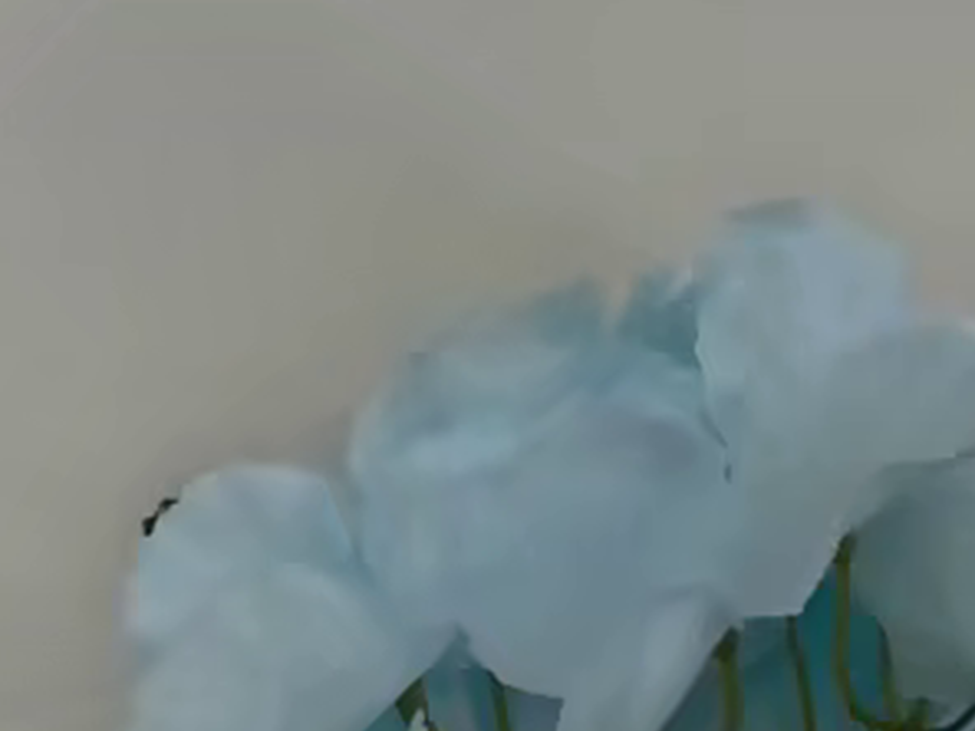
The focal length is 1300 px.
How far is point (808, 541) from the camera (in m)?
0.137
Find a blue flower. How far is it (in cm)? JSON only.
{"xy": [265, 676], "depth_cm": 13.7}
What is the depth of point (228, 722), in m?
0.135
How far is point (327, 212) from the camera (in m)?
0.222
